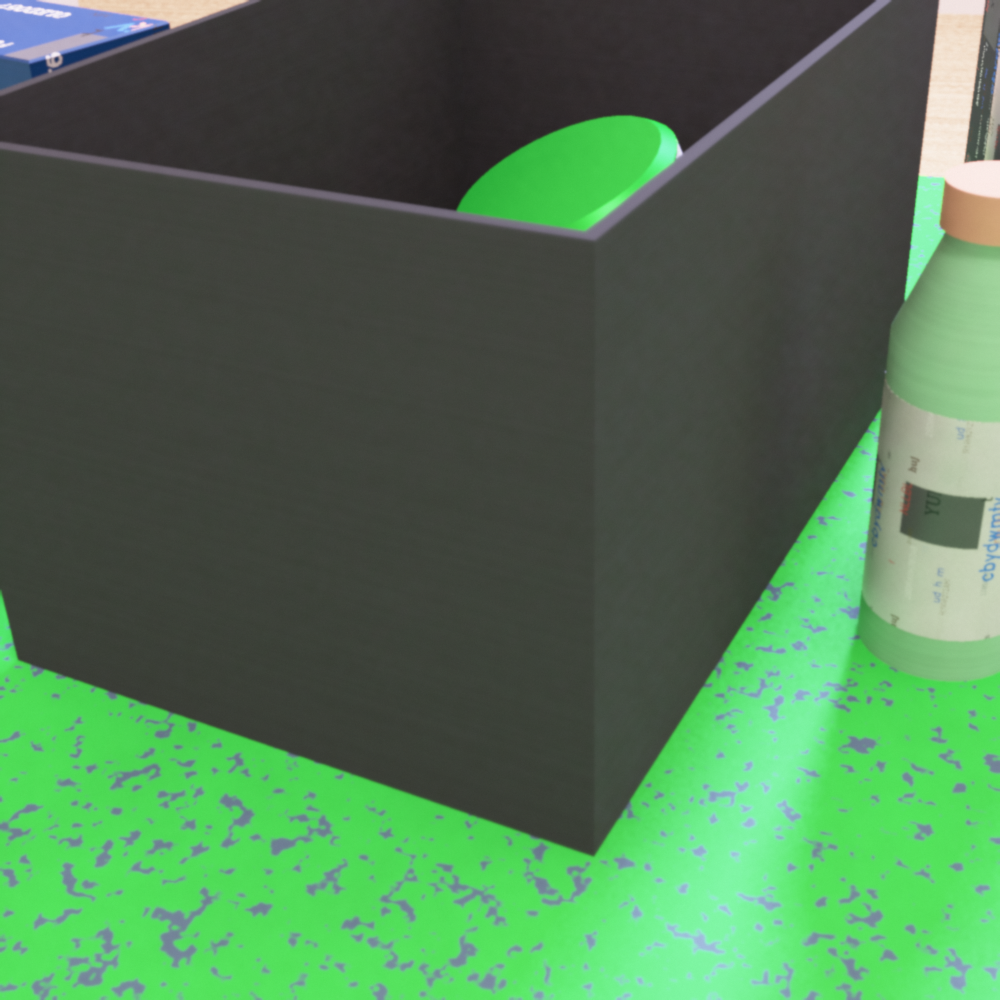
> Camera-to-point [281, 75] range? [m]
0.521 m
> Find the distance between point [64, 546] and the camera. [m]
0.431 m
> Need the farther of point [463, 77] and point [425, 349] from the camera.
Point [463, 77]
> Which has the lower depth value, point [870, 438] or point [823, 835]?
Point [823, 835]
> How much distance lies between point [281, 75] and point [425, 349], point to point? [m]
0.227 m
